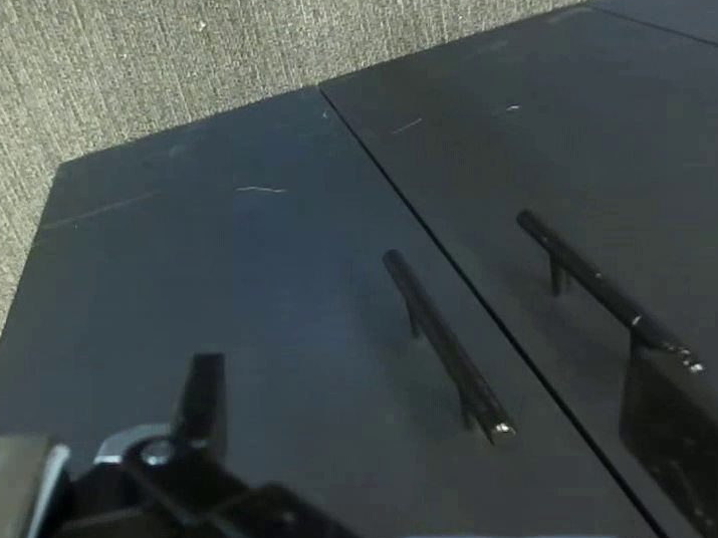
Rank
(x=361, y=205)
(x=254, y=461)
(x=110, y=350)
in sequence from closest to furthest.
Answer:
(x=254, y=461), (x=110, y=350), (x=361, y=205)

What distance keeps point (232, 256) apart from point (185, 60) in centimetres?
45.3

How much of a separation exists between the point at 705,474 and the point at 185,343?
1.200 ft

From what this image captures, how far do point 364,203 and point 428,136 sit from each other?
12.2 centimetres

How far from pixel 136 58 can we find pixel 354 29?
0.893 feet

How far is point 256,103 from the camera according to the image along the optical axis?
87.1cm

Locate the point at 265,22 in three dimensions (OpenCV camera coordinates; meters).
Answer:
(-0.115, -0.300, 0.907)

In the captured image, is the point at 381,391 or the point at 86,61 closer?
the point at 381,391

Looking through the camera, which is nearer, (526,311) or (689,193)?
(526,311)

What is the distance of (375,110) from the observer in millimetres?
749

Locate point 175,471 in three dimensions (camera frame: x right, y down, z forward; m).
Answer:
(-0.027, 0.030, 0.106)

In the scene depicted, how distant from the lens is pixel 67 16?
850 mm

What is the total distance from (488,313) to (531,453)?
107 millimetres

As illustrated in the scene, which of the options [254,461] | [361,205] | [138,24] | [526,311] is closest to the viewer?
[254,461]

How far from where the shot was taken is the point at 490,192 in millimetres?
530

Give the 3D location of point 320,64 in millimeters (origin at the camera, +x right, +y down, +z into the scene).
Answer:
(-50, -258, 945)

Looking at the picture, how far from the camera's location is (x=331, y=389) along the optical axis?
0.379 meters

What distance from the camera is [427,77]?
0.800 metres

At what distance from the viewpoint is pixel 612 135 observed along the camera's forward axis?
56.7cm

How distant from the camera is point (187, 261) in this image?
0.556 m

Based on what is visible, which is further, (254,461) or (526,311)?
(526,311)

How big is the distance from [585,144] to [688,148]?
0.070 m

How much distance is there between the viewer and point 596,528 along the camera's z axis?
0.270 m
